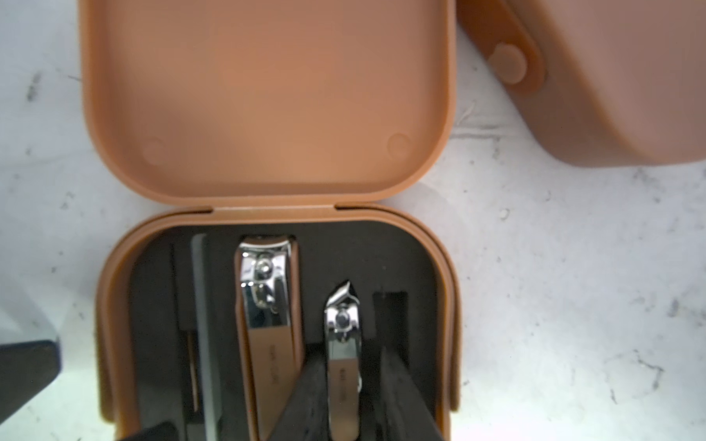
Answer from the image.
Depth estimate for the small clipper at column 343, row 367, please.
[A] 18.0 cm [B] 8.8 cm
B

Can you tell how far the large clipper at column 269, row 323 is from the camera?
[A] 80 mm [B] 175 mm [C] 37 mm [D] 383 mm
A

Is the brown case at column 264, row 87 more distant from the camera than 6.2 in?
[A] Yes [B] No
B

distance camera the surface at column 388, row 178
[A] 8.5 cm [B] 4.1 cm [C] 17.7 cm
A

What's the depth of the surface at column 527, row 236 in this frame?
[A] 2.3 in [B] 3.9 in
B

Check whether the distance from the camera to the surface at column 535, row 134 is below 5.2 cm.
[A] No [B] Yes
A

